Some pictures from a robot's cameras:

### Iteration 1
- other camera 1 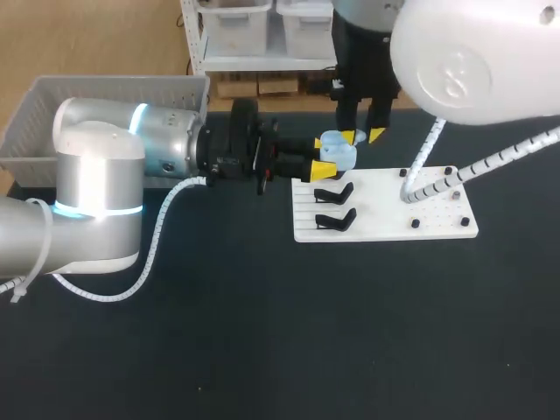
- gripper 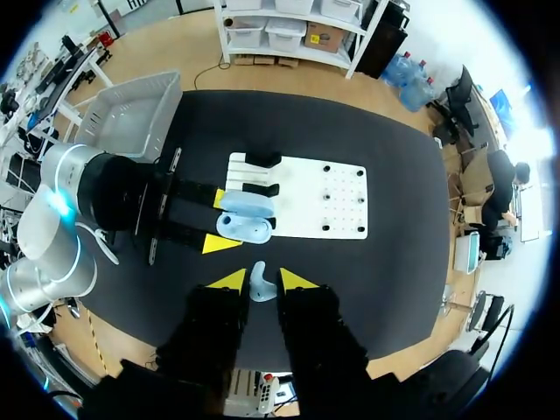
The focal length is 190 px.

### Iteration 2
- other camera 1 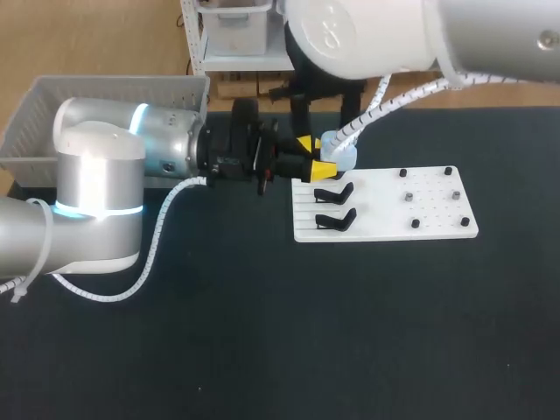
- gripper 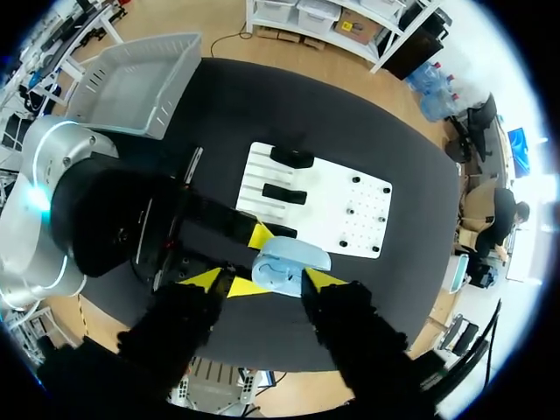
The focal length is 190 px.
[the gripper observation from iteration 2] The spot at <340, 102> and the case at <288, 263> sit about 356 millimetres from each other.
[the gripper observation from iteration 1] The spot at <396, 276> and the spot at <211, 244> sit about 419 millimetres from each other.
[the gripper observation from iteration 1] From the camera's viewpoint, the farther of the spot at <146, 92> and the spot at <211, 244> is the spot at <146, 92>.
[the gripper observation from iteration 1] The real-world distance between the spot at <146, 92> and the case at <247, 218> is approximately 514 millimetres.
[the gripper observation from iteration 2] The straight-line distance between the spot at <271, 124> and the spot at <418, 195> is 383 millimetres.
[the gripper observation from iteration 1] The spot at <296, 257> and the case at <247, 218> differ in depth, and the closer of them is the case at <247, 218>.
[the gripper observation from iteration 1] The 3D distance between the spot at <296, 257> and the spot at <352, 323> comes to 212 millimetres.
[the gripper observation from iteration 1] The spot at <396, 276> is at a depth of 340 millimetres.
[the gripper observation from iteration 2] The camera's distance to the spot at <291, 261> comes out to 116 millimetres.
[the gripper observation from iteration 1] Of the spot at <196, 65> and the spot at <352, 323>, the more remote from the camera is the spot at <196, 65>.
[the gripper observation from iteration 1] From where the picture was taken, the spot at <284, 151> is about 377 millimetres away.
